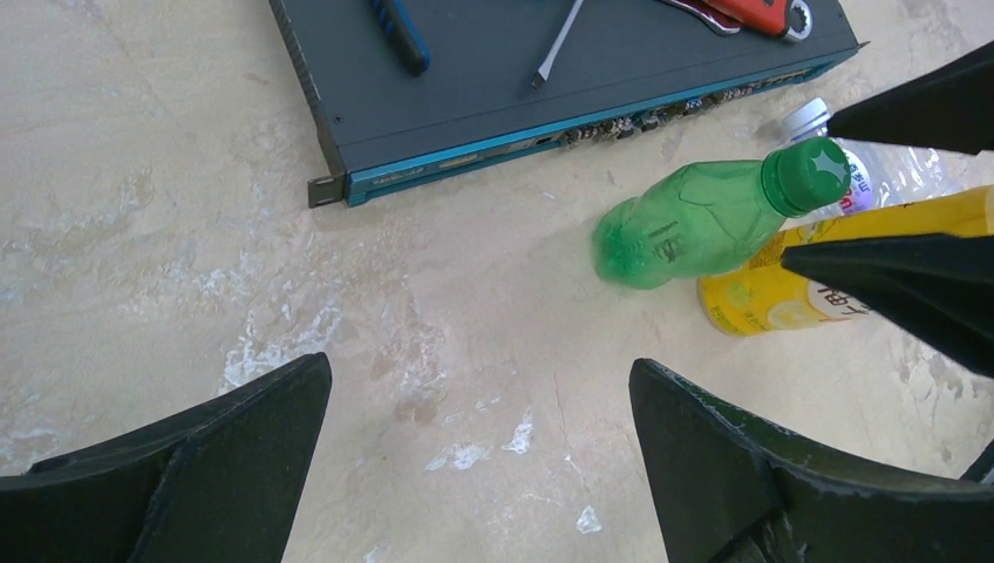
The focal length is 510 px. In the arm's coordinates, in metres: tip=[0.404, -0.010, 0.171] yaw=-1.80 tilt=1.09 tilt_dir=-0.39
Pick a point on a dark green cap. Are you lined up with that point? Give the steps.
Dark green cap: at (805, 169)
Going straight down, the gripper lands at: (408, 383)
Offset right in the picture ≈ 0.140 m
Offset up in the picture ≈ 0.084 m
Picture right, in the arm's axes = (cos(yaw), sin(yaw)) = (cos(-1.80), sin(-1.80)) = (-0.227, -0.974)
Picture up, in the arm's axes = (-sin(yaw), cos(yaw)) = (0.974, -0.227)
Move = offset right × picture right + offset up × picture up = 0.140 × (-0.227, -0.974) + 0.084 × (0.974, -0.227) = (0.050, -0.155) m
Target = tip + move = (0.404, -0.010) + (0.050, -0.155) = (0.454, -0.165) m
Length of the move = √(0.050² + (-0.155)²) = 0.163 m
Lined up (within 0.02 m)? 0.163 ≥ 0.02, so no
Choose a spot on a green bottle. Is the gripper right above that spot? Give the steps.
Green bottle: at (685, 231)
Going straight down, the gripper lands at: (408, 383)
Offset right in the picture ≈ 0.128 m
Offset up in the picture ≈ 0.076 m
Picture right, in the arm's axes = (cos(yaw), sin(yaw)) = (cos(-1.80), sin(-1.80)) = (-0.227, -0.974)
Picture up, in the arm's axes = (-sin(yaw), cos(yaw)) = (0.974, -0.227)
Move = offset right × picture right + offset up × picture up = 0.128 × (-0.227, -0.974) + 0.076 × (0.974, -0.227) = (0.045, -0.142) m
Target = tip + move = (0.404, -0.010) + (0.045, -0.142) = (0.449, -0.152) m
Length of the move = √(0.045² + (-0.142)²) = 0.149 m
Lined up (within 0.02 m)? 0.149 ≥ 0.02, so no
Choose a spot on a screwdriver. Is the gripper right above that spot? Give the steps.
Screwdriver: at (543, 70)
Going straight down, the gripper lands at: (408, 383)
Offset right in the picture ≈ 0.062 m
Offset up in the picture ≈ 0.178 m
Picture right, in the arm's axes = (cos(yaw), sin(yaw)) = (cos(-1.80), sin(-1.80)) = (-0.227, -0.974)
Picture up, in the arm's axes = (-sin(yaw), cos(yaw)) = (0.974, -0.227)
Move = offset right × picture right + offset up × picture up = 0.062 × (-0.227, -0.974) + 0.178 × (0.974, -0.227) = (0.159, -0.101) m
Target = tip + move = (0.404, -0.010) + (0.159, -0.101) = (0.563, -0.111) m
Length of the move = √(0.159² + (-0.101)²) = 0.188 m
Lined up (within 0.02 m)? 0.188 ≥ 0.02, so no
